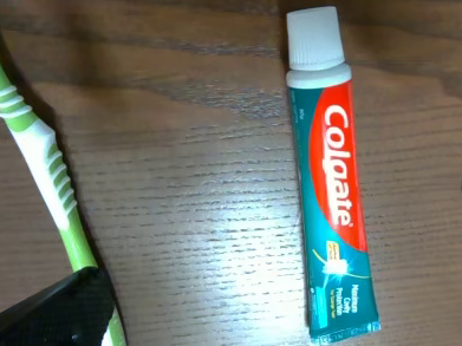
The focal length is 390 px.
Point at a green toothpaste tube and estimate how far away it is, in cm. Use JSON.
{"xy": [344, 318], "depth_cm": 17.0}
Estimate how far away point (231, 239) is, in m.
0.158
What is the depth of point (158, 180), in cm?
14.5
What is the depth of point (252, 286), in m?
0.168
